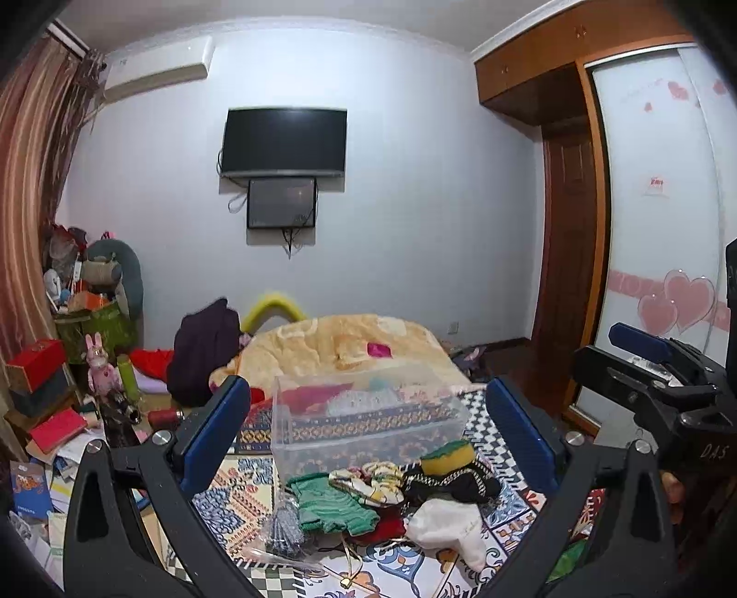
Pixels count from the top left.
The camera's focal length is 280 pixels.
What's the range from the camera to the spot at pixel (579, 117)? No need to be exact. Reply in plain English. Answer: 5 ft.
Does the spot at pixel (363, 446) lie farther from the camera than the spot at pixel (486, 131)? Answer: No
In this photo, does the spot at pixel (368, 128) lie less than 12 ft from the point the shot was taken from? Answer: Yes
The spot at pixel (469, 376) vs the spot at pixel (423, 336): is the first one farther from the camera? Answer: Yes
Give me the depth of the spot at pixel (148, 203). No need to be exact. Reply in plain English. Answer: 4 ft from the camera.
